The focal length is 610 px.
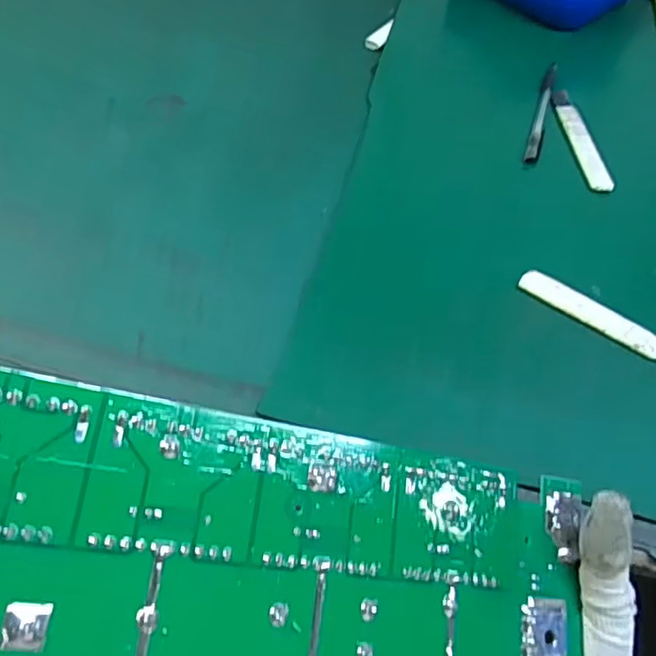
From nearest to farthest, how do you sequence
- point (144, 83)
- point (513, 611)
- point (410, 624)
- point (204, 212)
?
point (410, 624) < point (513, 611) < point (204, 212) < point (144, 83)

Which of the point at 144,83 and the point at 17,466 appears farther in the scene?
the point at 144,83

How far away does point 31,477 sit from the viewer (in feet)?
0.633

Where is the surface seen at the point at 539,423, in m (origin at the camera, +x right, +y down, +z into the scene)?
(0.156, 0.070, 0.449)

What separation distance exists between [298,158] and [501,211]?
0.643 feet

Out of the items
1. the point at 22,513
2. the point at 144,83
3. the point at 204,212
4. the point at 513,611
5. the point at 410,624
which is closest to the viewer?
the point at 22,513

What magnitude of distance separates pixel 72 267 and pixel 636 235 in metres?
0.488

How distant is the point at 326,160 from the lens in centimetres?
57.7

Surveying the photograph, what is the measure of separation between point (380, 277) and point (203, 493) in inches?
12.78

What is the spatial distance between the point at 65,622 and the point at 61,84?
60.3cm

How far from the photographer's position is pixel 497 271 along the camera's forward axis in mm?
514

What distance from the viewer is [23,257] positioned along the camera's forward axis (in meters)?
0.520

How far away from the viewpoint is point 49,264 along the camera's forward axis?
51.6 centimetres

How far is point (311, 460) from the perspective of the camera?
0.238m

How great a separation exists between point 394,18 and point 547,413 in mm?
491

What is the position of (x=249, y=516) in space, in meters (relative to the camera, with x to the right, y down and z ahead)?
(-0.029, 0.069, 0.222)

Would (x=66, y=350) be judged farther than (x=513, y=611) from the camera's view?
Yes

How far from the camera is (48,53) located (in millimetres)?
670

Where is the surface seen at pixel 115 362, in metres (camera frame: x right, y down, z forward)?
(-0.160, 0.026, 0.459)

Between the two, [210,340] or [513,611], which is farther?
[210,340]

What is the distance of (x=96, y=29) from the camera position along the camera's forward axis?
688 mm

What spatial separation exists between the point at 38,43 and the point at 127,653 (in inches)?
27.21

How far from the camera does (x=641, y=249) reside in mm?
523
